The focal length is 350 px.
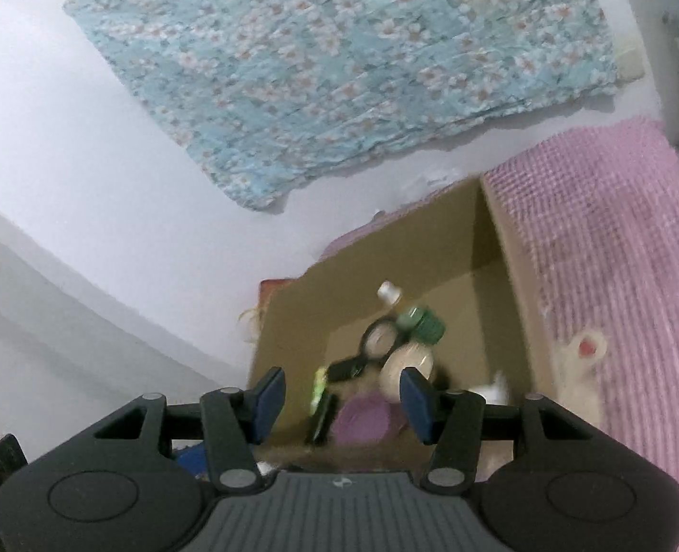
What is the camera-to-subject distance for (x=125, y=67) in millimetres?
812

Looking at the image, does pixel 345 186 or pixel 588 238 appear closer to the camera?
pixel 588 238

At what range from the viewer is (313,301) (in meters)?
0.459

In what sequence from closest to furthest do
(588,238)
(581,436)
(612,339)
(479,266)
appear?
(581,436) → (612,339) → (588,238) → (479,266)

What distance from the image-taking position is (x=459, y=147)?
89.7 cm

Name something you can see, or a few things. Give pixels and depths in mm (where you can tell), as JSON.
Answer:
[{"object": "bottle", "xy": [420, 323], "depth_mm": 340}, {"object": "purple lid", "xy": [362, 420], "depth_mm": 356}, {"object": "box", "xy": [293, 327], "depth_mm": 460}, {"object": "magnifying glass", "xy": [379, 339]}, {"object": "mat", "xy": [632, 275], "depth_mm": 239}]

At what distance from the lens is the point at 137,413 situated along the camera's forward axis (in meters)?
0.077

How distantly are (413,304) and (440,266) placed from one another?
6.3 cm

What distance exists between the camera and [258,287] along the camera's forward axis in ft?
3.617

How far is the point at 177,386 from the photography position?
1122 mm

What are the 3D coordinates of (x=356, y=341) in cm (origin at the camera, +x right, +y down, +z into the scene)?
(2.2, 8.4, 45.5)

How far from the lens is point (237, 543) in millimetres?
39

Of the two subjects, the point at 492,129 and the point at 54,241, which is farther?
the point at 492,129

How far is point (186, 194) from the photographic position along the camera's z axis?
101.5cm

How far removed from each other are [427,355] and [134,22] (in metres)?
1.090

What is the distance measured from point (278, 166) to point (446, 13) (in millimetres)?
678

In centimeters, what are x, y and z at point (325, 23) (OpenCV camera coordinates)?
(-3.5, -58.0, 67.3)

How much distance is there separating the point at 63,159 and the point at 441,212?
96.1 cm
